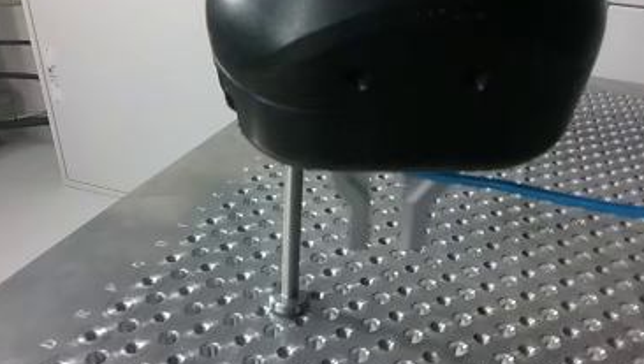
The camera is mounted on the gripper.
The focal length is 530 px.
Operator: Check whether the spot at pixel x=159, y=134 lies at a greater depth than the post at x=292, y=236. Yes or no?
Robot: Yes.
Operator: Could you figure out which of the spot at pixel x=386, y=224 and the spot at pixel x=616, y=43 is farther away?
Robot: spot at pixel x=616, y=43
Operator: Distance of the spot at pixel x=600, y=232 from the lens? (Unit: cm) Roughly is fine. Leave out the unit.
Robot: 33
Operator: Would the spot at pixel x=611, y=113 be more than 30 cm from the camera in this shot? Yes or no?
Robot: Yes.
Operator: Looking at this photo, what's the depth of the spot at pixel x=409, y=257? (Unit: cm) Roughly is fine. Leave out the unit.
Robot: 29
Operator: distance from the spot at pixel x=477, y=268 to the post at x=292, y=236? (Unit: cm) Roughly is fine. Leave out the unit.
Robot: 11
